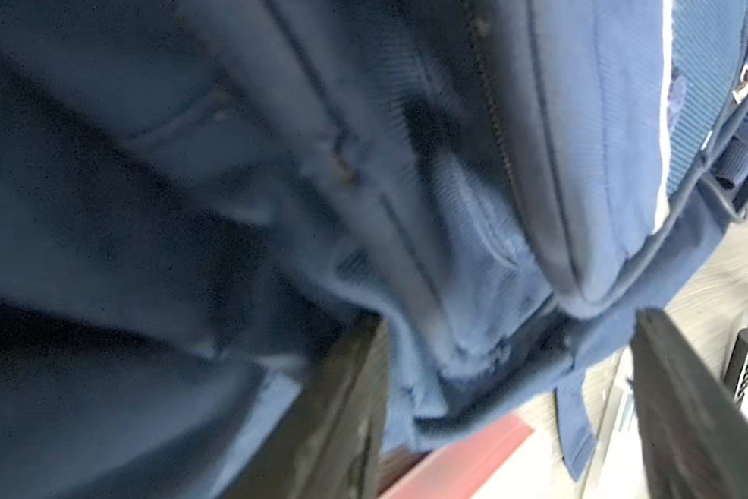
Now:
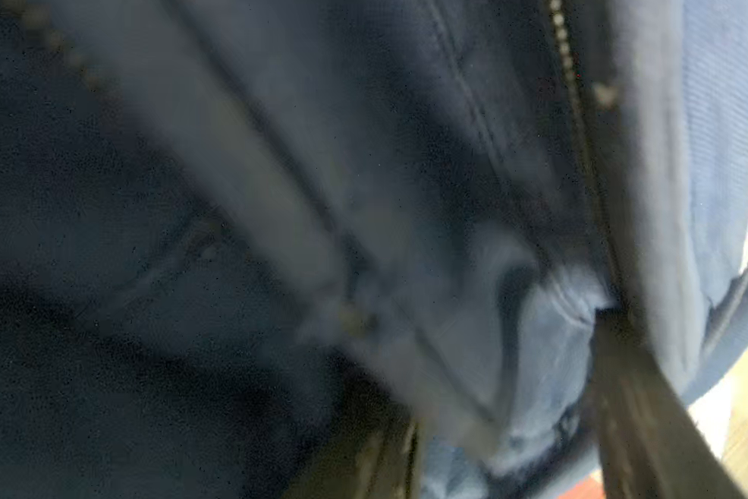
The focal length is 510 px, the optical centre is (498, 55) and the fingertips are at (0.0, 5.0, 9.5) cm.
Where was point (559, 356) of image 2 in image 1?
[493, 291]
